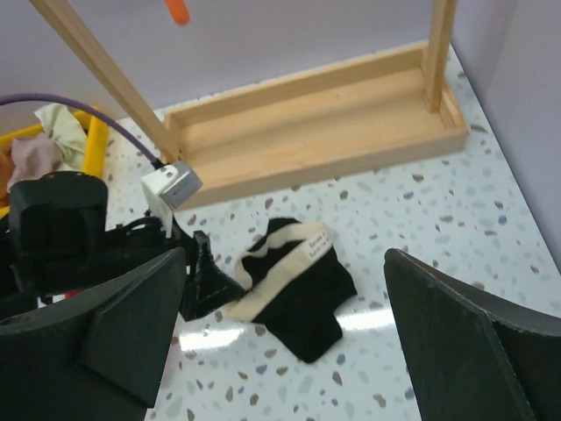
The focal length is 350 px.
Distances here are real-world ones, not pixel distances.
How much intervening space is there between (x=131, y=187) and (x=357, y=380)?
0.601 meters

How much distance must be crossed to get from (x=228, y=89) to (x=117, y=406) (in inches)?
32.48

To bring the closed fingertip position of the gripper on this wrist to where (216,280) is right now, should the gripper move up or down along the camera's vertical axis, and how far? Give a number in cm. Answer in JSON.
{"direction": "down", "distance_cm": 5.6}

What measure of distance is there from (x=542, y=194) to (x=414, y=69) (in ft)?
1.164

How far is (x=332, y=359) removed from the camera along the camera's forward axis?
1.659 ft

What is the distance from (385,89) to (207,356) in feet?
1.984

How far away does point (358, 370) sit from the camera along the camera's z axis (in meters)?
0.491

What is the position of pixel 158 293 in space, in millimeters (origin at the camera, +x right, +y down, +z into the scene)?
(-44, 26, 116)

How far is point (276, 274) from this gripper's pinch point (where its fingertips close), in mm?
414

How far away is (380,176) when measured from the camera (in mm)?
622

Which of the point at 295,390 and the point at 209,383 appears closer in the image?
the point at 295,390

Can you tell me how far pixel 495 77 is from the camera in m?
0.577

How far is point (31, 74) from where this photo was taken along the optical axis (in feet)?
2.468

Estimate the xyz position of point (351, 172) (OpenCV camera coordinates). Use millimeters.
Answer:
(116, -79, 632)

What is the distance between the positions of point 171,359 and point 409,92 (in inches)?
25.97

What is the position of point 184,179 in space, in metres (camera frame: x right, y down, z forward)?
(-0.106, -0.037, 0.354)

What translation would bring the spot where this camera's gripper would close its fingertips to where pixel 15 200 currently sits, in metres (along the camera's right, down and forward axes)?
(-0.212, -0.030, 0.117)

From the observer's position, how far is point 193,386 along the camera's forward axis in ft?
1.758

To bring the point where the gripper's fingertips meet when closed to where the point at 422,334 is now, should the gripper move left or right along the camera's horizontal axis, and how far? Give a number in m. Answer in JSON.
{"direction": "right", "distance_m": 0.044}

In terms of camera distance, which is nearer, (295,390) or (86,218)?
(86,218)

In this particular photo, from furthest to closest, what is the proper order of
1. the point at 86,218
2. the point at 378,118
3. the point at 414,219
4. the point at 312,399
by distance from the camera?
the point at 378,118 → the point at 414,219 → the point at 312,399 → the point at 86,218

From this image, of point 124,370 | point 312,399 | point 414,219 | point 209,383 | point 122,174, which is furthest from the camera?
point 122,174

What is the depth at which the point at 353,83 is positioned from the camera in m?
0.728

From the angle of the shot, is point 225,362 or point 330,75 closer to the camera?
point 225,362

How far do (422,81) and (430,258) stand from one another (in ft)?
1.223

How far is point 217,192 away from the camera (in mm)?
650

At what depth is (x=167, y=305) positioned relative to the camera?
12.6cm
